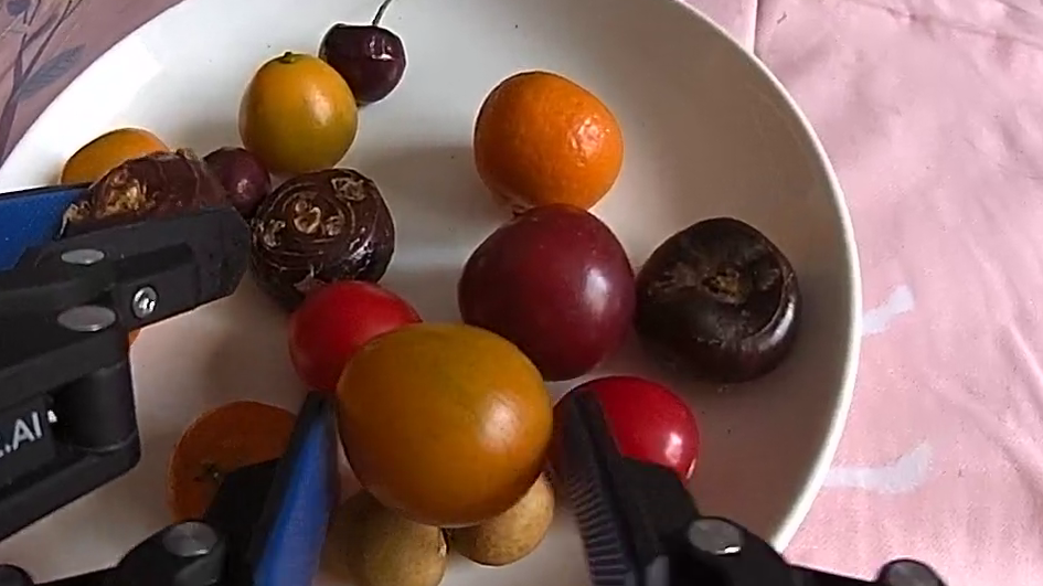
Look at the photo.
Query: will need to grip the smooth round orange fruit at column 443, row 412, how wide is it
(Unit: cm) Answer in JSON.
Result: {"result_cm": 3.5}
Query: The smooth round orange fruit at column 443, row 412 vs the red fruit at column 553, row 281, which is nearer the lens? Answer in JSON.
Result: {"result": "smooth round orange fruit"}
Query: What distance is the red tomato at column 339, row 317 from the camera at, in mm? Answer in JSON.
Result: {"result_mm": 147}
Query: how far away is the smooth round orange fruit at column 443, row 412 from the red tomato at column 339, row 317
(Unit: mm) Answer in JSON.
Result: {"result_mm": 52}
